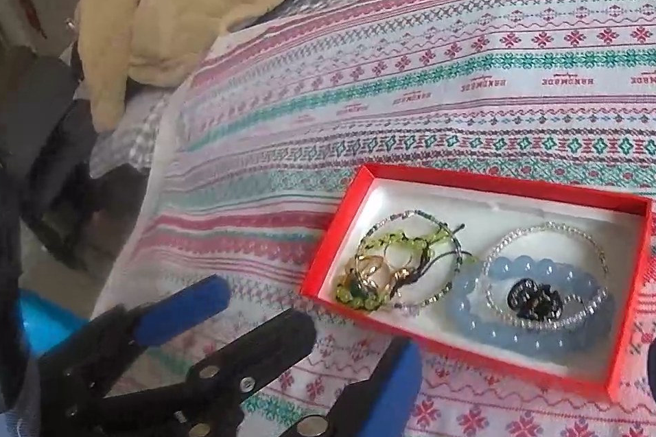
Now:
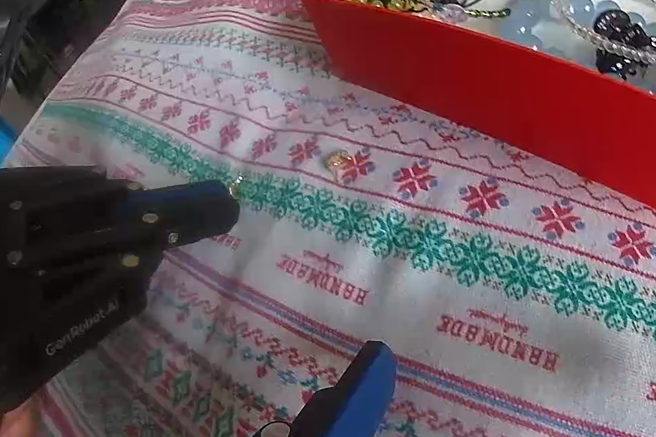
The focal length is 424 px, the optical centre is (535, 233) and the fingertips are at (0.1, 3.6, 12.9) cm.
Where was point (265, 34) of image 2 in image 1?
[284, 284]
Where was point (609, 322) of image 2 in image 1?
out of view
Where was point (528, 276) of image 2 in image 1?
out of view
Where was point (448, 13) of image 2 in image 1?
[405, 308]
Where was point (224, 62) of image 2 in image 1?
[261, 316]
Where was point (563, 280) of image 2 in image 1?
out of view
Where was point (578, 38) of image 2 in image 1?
[500, 316]
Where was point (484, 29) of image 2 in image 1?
[434, 320]
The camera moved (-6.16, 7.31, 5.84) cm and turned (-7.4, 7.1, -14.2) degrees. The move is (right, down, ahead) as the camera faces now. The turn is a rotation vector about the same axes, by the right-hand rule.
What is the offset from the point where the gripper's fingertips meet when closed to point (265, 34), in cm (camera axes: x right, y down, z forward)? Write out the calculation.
Match in image 1: (284, 284)
Lens distortion: too large to triangulate
Estimated depth ≈ 20.1 cm
Right of the camera ≈ -16.6 cm
Down from the camera ≈ -12.2 cm
From the fingertips = (right, down, depth) − fingertips = (-16.6, -12.2, 20.1) − (0.1, 3.6, 12.9) = (-16.7, -15.8, 7.2) cm
Between the fingers? no
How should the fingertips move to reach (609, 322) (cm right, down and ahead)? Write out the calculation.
Match in image 1: out of view, so can't triangulate
Estimated depth ≈ 13.8 cm
Right of the camera = (x − centre x) × depth / focal length = (609 − 535) × 13.8 / 424 = 2.4 cm
Down from the camera = (y − centre y) × depth / focal length = (322 − 233) × 13.8 / 424 = 2.9 cm
From the fingertips = (right, down, depth) − fingertips = (2.4, 2.9, 13.8) − (0.1, 3.6, 12.9) = (2.3, -0.7, 0.9) cm
Between the fingers? maybe
